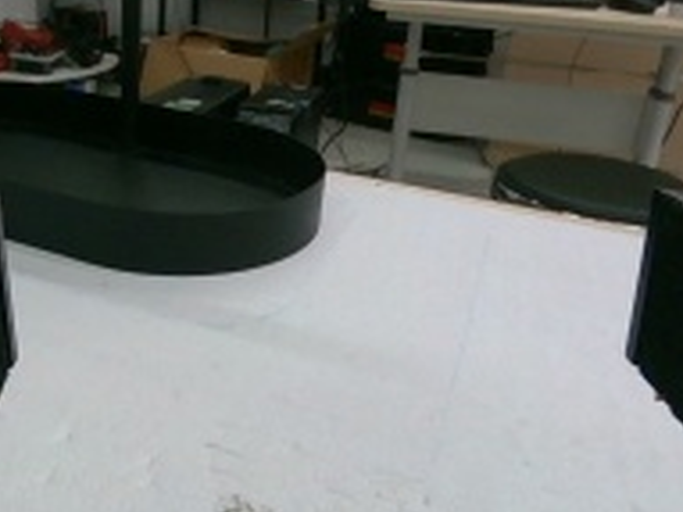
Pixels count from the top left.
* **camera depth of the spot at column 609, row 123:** 1863mm
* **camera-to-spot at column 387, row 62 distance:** 2809mm
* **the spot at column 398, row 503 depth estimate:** 237mm
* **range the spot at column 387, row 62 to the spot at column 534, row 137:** 1073mm
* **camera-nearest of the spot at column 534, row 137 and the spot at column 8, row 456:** the spot at column 8, row 456
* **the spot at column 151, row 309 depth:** 318mm
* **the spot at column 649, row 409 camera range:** 301mm
